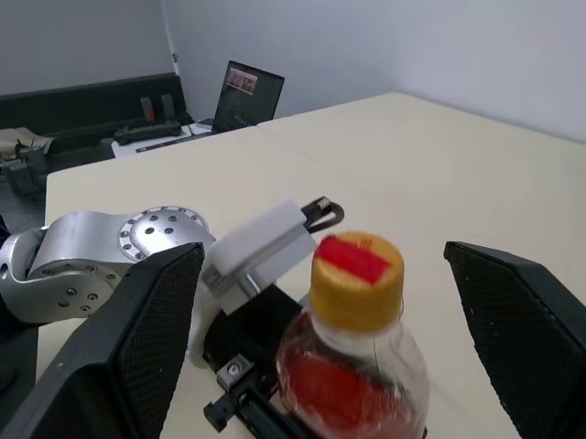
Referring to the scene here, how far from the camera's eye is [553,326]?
0.204 ft

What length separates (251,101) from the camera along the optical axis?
1006mm

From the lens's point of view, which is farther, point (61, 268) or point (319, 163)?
point (319, 163)

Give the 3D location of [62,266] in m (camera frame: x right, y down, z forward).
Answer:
(-0.128, 0.029, 0.204)

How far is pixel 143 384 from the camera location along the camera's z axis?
6.4 centimetres

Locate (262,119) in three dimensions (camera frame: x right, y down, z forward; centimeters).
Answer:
(-6.6, -26.3, 97.6)

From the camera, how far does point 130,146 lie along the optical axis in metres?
1.090

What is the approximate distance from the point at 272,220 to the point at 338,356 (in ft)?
0.180

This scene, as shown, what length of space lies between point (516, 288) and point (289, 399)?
0.275 feet

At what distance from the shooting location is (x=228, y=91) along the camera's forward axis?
107.5 centimetres

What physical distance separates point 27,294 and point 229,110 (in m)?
0.939

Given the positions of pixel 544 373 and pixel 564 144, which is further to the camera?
pixel 564 144

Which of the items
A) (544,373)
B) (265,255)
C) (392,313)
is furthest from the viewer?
(265,255)

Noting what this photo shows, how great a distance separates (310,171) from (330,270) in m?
0.459

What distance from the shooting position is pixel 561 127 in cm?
61.4

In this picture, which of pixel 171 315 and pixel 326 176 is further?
pixel 326 176

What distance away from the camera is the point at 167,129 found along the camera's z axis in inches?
44.42

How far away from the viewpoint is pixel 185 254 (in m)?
0.090

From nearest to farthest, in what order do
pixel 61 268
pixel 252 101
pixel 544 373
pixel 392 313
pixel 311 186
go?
1. pixel 544 373
2. pixel 392 313
3. pixel 61 268
4. pixel 311 186
5. pixel 252 101

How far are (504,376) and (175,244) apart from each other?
0.567 ft

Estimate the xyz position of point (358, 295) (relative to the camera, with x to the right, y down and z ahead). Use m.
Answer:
(0.020, 0.022, 0.099)

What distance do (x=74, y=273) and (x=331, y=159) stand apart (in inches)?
17.71

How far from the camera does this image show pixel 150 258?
0.274 ft
